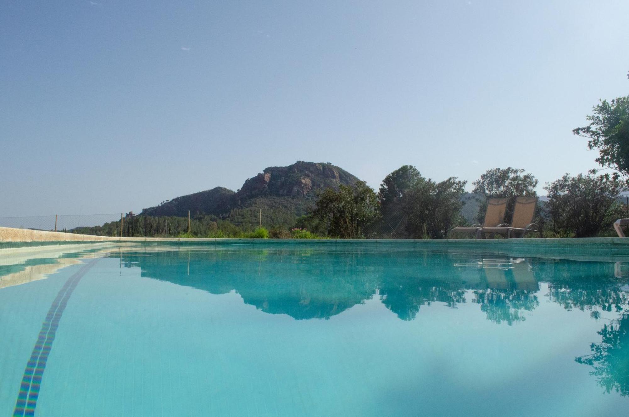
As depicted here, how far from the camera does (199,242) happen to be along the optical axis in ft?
40.3

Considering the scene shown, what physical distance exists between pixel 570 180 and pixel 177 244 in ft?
38.2

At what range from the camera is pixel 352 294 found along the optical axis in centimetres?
317

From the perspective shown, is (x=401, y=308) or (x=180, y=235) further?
(x=180, y=235)

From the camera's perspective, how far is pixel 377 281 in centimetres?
387

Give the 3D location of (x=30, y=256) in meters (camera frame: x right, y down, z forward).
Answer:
(-5.03, 0.84, 6.70)

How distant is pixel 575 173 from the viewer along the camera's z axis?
34.4 ft

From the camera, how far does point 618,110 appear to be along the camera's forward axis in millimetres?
7773

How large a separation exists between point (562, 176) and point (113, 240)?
13.7 meters

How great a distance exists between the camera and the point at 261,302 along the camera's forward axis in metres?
2.79

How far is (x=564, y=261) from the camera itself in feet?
18.9

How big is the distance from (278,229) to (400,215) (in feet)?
13.3

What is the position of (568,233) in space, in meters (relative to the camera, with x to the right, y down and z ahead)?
(6.91, 0.69, 10.30)

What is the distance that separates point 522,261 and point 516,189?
22.1 ft

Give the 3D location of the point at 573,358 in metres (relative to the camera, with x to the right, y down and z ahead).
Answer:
(1.12, 0.65, 1.63)

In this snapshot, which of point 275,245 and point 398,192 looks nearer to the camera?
point 275,245

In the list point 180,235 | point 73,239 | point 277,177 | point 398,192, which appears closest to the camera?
point 73,239

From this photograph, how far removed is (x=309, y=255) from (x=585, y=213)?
7.89 m

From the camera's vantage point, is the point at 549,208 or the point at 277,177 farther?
the point at 277,177

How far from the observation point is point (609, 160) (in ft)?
24.5

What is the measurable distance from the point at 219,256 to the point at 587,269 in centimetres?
570

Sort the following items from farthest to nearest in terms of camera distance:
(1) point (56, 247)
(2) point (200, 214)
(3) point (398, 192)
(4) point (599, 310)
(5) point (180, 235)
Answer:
(2) point (200, 214) → (3) point (398, 192) → (5) point (180, 235) → (1) point (56, 247) → (4) point (599, 310)

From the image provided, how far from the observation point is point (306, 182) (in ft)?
129
